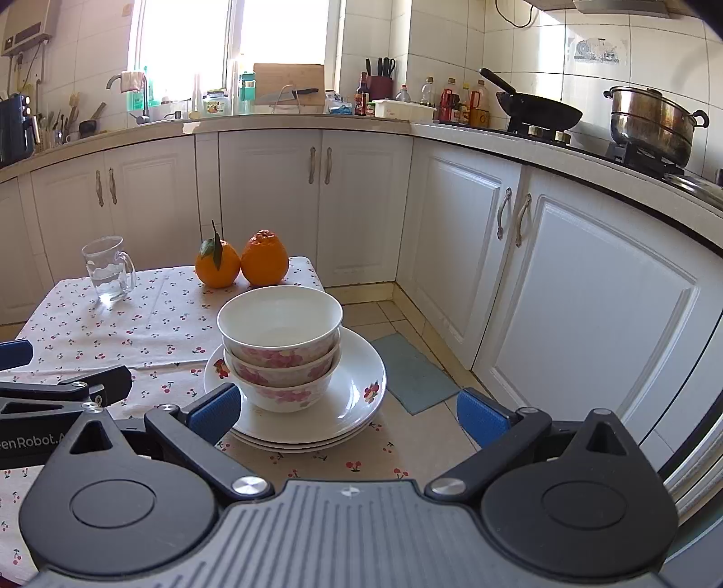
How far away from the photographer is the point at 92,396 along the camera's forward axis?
117 mm

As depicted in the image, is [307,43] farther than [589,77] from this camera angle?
Yes

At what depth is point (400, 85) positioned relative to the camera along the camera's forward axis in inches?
52.65

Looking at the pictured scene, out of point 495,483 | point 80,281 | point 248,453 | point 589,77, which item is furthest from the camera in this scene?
point 589,77

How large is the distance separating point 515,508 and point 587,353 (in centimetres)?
76.1

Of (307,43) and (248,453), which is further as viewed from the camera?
(307,43)

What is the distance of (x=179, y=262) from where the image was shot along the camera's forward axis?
1.219 m

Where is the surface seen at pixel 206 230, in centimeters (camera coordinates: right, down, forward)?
(-55.4, -31.1, 118.9)

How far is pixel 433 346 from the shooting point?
129.0cm

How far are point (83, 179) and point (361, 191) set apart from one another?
1.122 m

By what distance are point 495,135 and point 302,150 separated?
69.9 centimetres

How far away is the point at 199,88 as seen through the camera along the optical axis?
120.8 cm

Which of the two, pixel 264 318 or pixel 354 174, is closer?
pixel 264 318

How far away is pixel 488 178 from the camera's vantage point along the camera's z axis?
2.786 feet

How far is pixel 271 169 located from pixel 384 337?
0.792m

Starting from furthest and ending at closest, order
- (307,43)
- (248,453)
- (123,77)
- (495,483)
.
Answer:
(307,43), (123,77), (248,453), (495,483)

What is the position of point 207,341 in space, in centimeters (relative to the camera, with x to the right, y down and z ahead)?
(-19.1, 4.0, 42.3)

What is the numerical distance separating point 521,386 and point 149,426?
0.950 meters

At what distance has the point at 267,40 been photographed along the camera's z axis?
1.278 m

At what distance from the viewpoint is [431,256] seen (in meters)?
1.249

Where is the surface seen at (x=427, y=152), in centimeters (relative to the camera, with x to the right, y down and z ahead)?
(29.0, -59.4, 114.4)

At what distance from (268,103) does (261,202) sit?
552mm

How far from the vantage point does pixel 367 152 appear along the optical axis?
120.4cm
